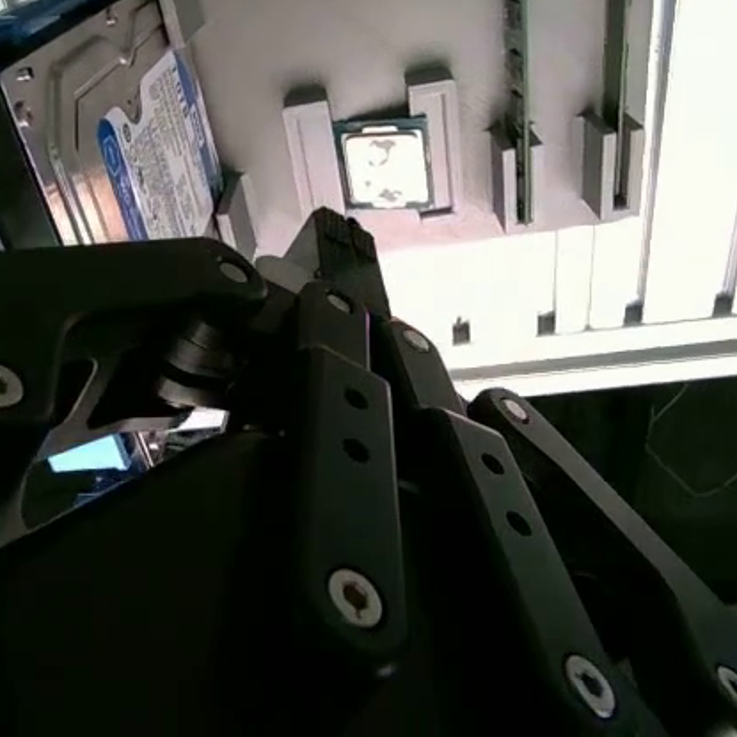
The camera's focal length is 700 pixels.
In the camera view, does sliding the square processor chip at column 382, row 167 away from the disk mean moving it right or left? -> Right.
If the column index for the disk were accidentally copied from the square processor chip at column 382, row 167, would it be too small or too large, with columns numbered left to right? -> Too large.
